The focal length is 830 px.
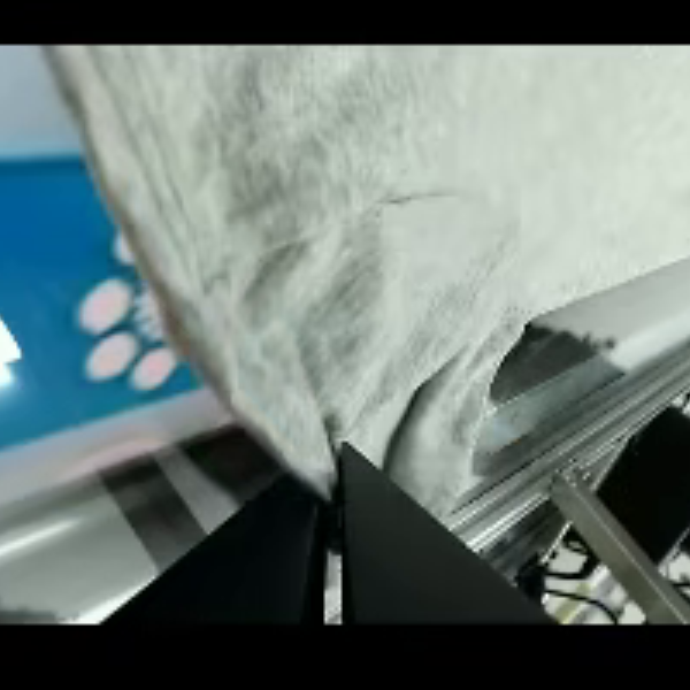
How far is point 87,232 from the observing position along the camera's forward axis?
0.167 m

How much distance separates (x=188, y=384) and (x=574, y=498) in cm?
35.7

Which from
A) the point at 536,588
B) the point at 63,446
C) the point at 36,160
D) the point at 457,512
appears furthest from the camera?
the point at 536,588

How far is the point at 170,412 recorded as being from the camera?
0.768 feet

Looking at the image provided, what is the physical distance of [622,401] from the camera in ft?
2.110

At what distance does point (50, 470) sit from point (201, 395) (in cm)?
4.8

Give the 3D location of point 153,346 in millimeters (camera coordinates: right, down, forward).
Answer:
(-48, 0, 208)

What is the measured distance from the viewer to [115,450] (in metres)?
0.226

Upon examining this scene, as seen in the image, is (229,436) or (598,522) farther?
(598,522)

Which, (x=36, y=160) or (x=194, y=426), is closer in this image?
(x=36, y=160)

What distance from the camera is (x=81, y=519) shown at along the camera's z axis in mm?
234

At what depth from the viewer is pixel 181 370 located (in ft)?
0.736

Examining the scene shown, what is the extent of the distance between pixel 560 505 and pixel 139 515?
0.348m

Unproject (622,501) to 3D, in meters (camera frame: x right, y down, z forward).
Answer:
(0.223, 0.126, 0.669)

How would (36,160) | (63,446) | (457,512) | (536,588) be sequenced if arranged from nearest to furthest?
(36,160), (63,446), (457,512), (536,588)

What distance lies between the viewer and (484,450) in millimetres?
431

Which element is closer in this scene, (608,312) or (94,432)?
(94,432)

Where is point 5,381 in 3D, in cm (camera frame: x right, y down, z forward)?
(-7.4, 0.8, 17.9)

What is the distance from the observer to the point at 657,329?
57.1 cm

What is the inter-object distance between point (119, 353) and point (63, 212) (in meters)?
0.049

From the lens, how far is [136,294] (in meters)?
0.189

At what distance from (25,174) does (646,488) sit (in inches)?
23.77

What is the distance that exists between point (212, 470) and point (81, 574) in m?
0.051
